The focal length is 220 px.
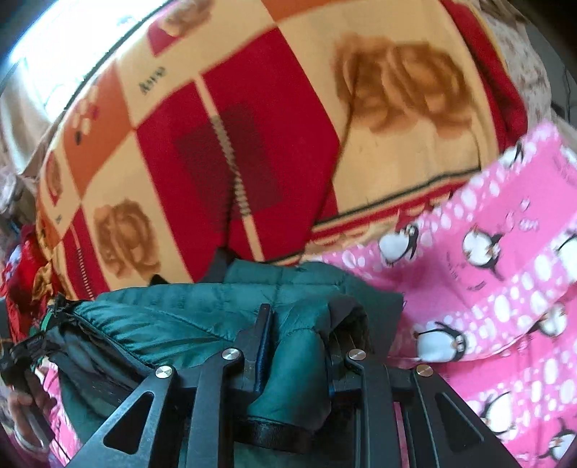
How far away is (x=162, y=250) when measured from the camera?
30.9 centimetres

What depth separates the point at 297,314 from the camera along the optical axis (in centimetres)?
10.4

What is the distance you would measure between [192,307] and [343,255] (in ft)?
0.55

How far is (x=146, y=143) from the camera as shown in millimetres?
252

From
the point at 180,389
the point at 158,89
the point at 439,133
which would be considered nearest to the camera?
the point at 180,389

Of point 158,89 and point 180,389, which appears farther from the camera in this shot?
point 158,89

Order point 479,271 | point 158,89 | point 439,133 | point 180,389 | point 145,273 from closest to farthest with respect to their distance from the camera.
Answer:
point 180,389 → point 479,271 → point 439,133 → point 158,89 → point 145,273

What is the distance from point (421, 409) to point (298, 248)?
228mm

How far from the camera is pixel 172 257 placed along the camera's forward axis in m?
0.31

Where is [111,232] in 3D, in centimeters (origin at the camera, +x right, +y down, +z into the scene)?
(-34.1, -4.4, 32.1)

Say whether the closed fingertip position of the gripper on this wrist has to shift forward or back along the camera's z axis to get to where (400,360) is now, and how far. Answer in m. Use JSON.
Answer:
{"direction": "forward", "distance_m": 0.029}

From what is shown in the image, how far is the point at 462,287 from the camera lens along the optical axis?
0.17 metres

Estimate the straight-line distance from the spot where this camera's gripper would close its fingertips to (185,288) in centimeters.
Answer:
13.1

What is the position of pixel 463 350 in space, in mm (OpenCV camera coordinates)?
(153, 85, 139)

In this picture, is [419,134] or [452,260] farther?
[419,134]

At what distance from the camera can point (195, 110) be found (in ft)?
0.75

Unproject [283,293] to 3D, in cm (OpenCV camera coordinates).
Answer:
(-0.6, 3.0, 16.9)

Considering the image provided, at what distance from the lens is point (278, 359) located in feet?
0.28

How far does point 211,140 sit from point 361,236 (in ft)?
0.73

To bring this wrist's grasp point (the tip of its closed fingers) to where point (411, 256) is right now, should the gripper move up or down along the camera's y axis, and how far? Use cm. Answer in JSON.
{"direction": "up", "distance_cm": 3.5}

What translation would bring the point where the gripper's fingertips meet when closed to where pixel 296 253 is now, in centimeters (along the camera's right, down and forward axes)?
(0.6, -3.9, 14.1)

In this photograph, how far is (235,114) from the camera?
0.23m

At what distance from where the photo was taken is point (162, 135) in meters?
0.24

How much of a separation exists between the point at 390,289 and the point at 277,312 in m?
0.15

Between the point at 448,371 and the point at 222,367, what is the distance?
19.6 centimetres

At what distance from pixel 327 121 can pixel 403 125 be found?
0.09 meters
